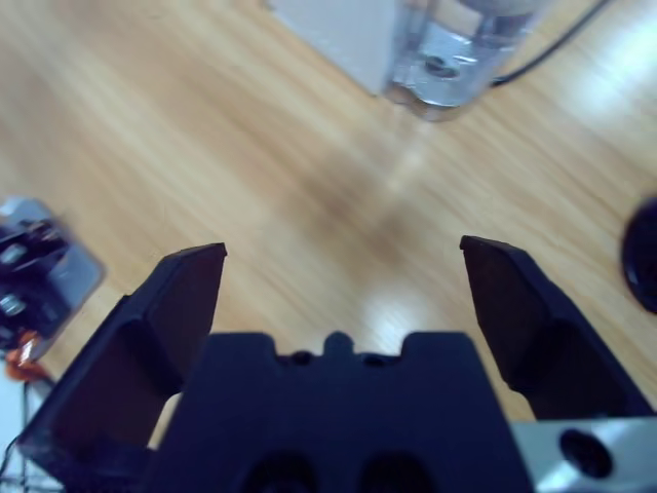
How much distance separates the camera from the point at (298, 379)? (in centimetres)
Roughly 5.0cm.

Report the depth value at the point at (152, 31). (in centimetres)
The camera is 28.0cm from the point at (152, 31).

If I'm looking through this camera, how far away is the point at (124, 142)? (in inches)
I'd estimate 10.9in.

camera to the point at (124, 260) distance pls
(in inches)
Around 10.8in.

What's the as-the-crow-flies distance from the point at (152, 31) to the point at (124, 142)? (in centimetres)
About 10.8cm.

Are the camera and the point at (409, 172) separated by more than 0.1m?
yes

